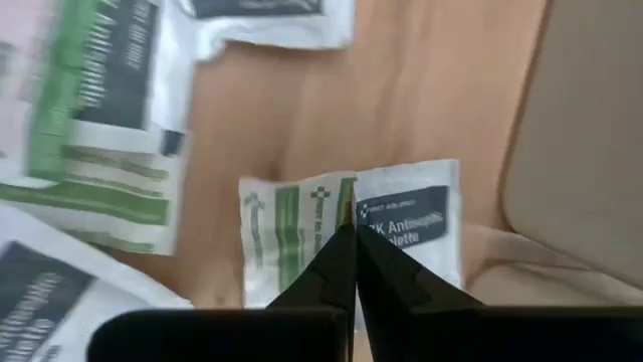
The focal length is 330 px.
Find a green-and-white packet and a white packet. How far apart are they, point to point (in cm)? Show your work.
Green-and-white packet: pixel (295, 212), depth ≈ 10.3 cm
White packet: pixel (297, 24), depth ≈ 9.0 cm
Gap in the image plane ≈ 5.3 cm
Depth gap = 10.3 - 9.0 = 1.3 cm
Total distance = sqrt(gap in the image plane^2 + depth gap^2) = sqrt(5.3^2 + 1.3^2) = 5.5 cm
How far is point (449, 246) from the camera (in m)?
0.13
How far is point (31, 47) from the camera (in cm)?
7.0
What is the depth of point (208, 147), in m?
0.09
